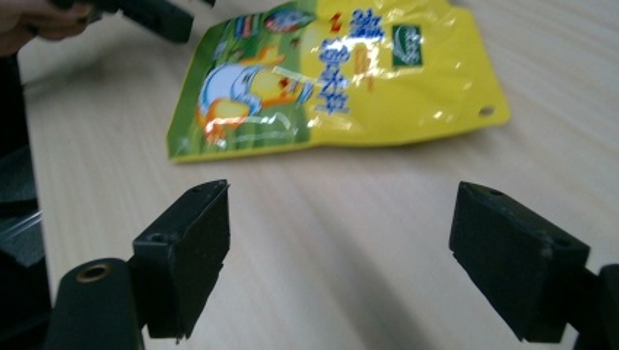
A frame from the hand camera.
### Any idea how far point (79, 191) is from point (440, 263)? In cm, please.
23.6 cm

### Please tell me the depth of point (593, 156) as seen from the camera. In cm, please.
15.9 cm

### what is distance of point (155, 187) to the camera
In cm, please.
20.9 cm

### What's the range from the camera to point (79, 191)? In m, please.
0.221 m

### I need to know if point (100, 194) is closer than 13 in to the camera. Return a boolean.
True

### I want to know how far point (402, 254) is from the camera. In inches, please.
6.1 in

